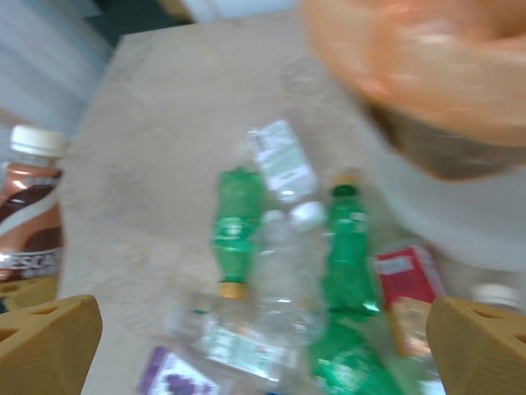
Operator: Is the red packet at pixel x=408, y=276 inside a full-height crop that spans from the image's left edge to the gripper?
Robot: no
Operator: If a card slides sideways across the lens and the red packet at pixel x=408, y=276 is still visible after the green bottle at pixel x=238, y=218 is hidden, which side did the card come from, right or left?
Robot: left
